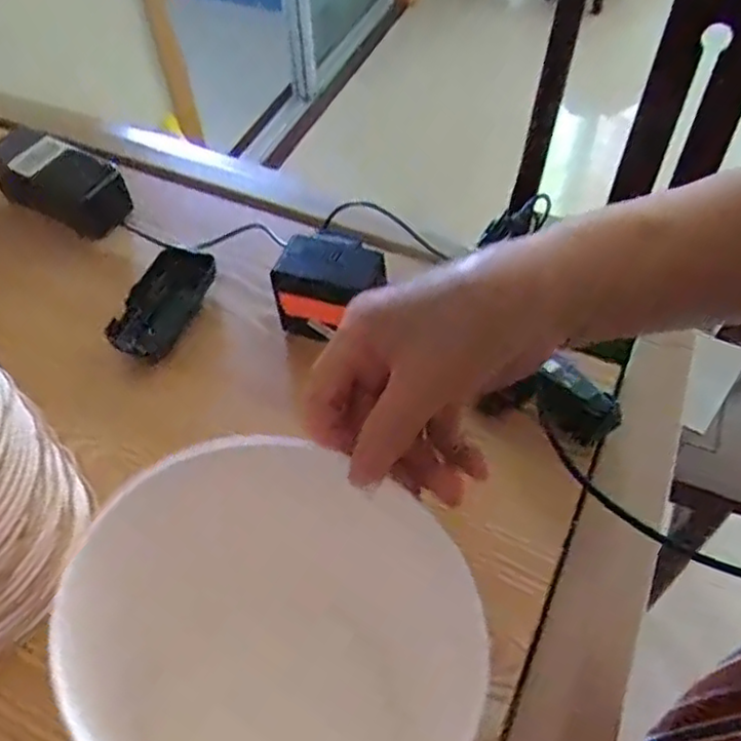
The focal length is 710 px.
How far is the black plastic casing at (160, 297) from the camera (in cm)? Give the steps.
Opposite edges: (197, 252), (129, 355)
True span ~ 10.0 cm
Apparent span = sqrt((197 - 129)**2 + (355 - 252)**2) = 123 px
Depth = focal length * true span / apparent span = 710 * 10.0 / 123 = 57.7 cm
